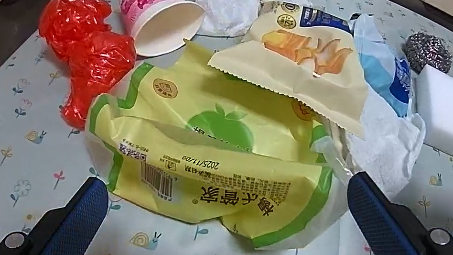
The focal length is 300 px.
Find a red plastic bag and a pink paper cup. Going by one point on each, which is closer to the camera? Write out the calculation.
Red plastic bag: at (98, 54), depth ≈ 22.8 cm
Pink paper cup: at (158, 20), depth ≈ 27.8 cm
Depths: 22.8 < 27.8
Closer: red plastic bag
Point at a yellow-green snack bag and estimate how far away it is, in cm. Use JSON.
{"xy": [196, 143], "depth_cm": 15.5}
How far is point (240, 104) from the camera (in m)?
0.199
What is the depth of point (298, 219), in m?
0.148
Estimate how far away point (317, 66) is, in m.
0.188
